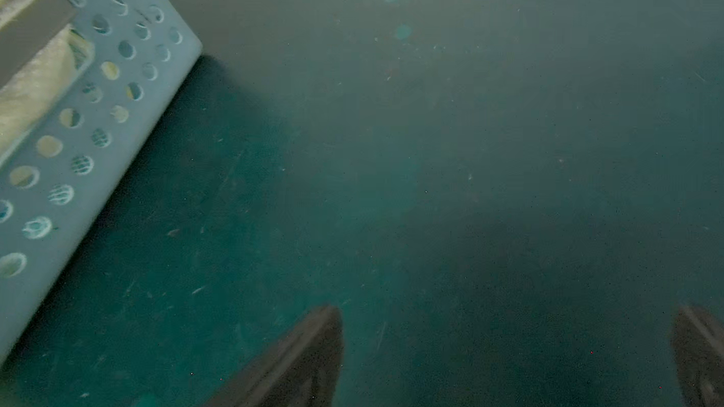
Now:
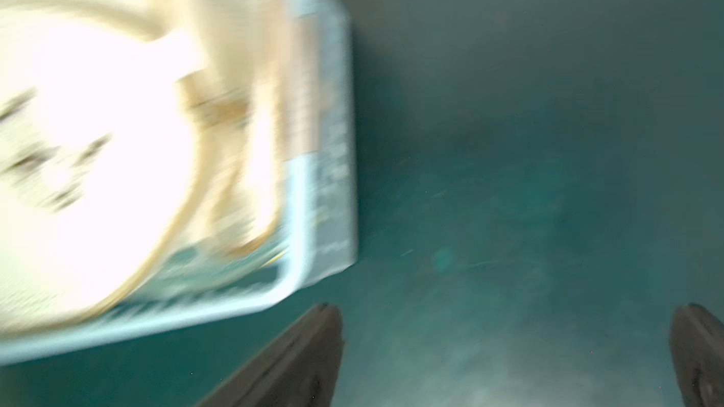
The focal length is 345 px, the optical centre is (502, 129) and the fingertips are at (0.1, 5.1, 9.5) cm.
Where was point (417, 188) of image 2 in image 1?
[170, 276]
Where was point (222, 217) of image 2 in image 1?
out of view
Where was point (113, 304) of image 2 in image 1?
out of view
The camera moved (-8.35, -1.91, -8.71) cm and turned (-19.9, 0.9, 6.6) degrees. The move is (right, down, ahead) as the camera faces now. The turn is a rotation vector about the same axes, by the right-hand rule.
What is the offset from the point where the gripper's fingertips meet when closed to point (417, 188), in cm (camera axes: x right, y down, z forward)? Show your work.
In image 1: (170, 276)
Lens distortion: small
Corrected for the turn = (170, 276) rotated by (19.9, -0.9, -6.6) degrees = (203, 183)
Disparity in x = 203 - 417 = -214 px
Pixels from centre = 203 - 502 = -299 px
Depth = (focal length * move right - pixels from centre * move ahead) / disparity = (345 * (-8.35) - (-299) * (-8.71)) / (-214) = (-2880.75 - 2604.29) / (-214) = -5485.04 / (-214) = 25.6 cm
Right of the camera ~ -6.3 cm
Down from the camera ~ 4.1 cm
From the fingertips = (right, down, depth) - fingertips = (-6.3, 4.1, 25.6) - (0.1, 5.1, 9.5) = (-6.4, -1.0, 16.1) cm
Between the fingers? no
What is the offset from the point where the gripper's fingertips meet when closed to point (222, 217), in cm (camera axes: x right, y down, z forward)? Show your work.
In image 1: out of view, so can't triangulate
Depth by eye ~ 19.2 cm
Right of the camera ~ -15.7 cm
Down from the camera ~ 4.6 cm
From the fingertips = (right, down, depth) - fingertips = (-15.7, 4.6, 19.2) - (0.1, 5.1, 9.5) = (-15.8, -0.5, 9.7) cm
Between the fingers? no
